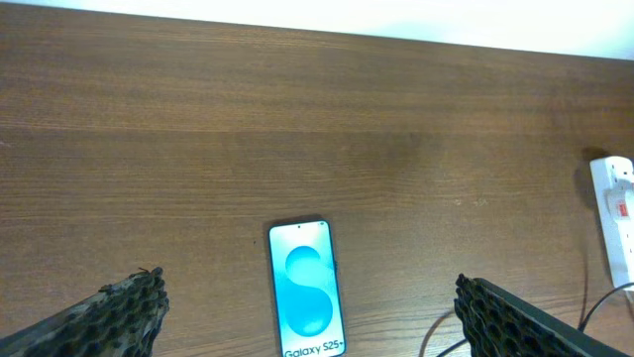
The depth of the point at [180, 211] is 367 mm.
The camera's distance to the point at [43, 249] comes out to 328 mm.
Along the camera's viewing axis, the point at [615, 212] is 484 mm out.
